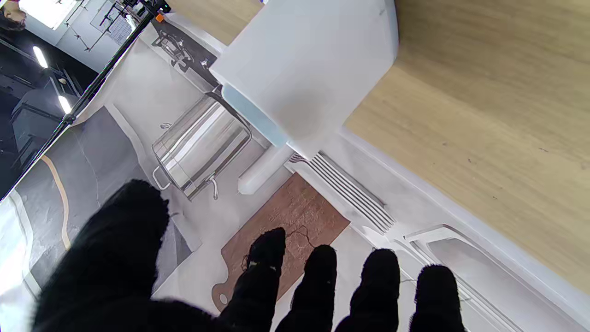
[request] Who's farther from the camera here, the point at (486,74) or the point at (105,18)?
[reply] the point at (105,18)
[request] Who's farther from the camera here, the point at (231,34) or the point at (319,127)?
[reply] the point at (231,34)
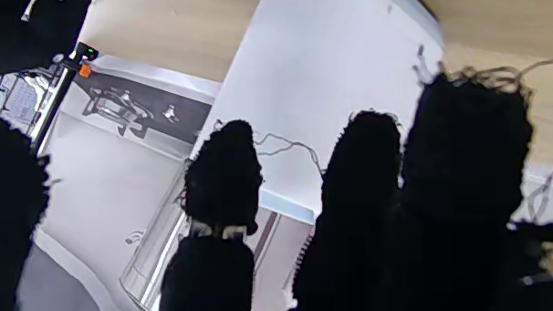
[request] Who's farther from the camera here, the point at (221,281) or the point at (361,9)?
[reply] the point at (361,9)
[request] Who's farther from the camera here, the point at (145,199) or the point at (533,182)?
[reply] the point at (145,199)
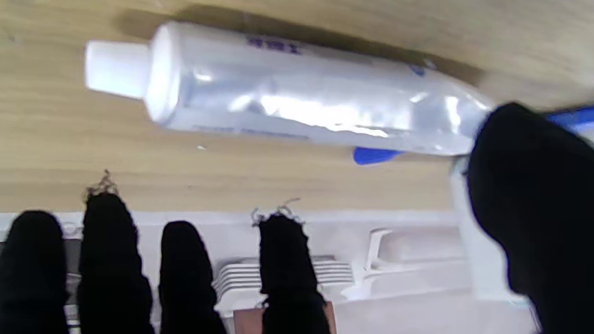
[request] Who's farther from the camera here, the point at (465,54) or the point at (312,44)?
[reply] the point at (465,54)
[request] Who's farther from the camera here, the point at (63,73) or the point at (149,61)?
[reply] the point at (63,73)
